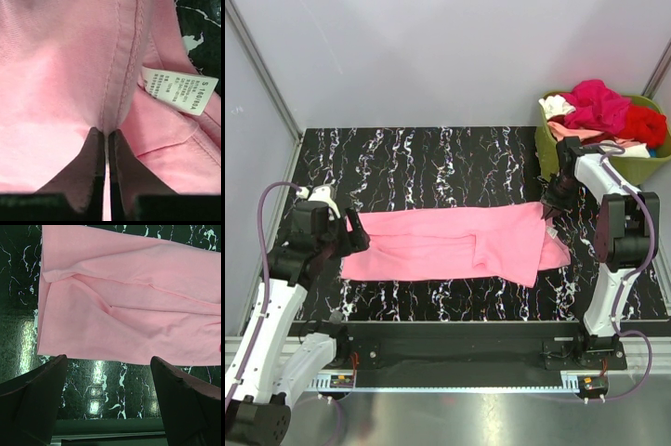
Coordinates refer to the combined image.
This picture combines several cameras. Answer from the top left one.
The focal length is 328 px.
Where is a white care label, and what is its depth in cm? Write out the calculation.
Location: (180, 91)
Edges: (144, 87), (210, 97)
Apparent span = sqrt((210 - 144)^2 + (97 - 87)^2) = 67 px
Real span ≈ 3.7 cm
Depth = focal length * real span / apparent span = 328 * 3.7 / 67 = 18.1 cm
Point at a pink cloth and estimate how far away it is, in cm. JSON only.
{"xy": [36, 80], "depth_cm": 16.8}
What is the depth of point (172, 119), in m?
0.19
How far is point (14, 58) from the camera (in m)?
0.15
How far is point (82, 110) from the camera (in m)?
0.16
